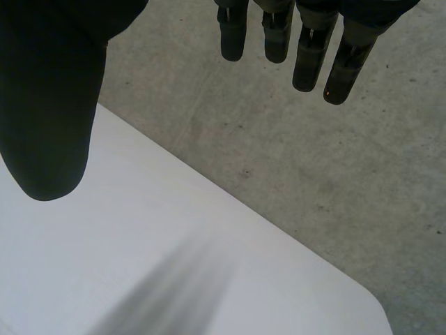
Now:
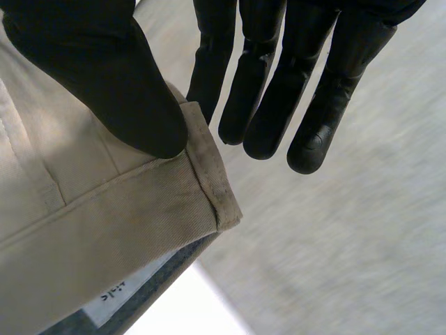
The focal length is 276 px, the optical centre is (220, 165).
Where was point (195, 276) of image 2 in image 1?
[227, 198]
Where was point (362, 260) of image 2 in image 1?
[403, 130]
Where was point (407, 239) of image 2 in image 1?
out of view
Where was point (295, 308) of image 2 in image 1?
[338, 200]
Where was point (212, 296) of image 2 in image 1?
[250, 213]
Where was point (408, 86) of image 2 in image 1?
out of view
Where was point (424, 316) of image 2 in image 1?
out of view
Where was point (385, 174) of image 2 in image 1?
[416, 24]
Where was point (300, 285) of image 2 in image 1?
[340, 176]
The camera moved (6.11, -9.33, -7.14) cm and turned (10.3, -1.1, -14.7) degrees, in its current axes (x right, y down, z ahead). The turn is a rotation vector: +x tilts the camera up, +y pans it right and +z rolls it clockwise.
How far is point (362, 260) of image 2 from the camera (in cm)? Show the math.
In image 1: (403, 130)
Lens distortion: small
With the camera's turn undone = (403, 130) rotated by (-10.3, 1.1, 14.7) degrees = (409, 228)
Disparity in x = 409 - 362 = 47 px
Pixels from centre = 409 - 220 = 189 px
Depth = (focal length * move right - pixels from centre * move ahead) / disparity = (276 * 6.11 - 189 * (-7.14)) / 47 = (1686.36 - (-1349.46)) / 47 = 3035.82 / 47 = 64.6 cm
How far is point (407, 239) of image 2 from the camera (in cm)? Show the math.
In image 1: out of view, so can't triangulate
Estimated depth: about 62.1 cm
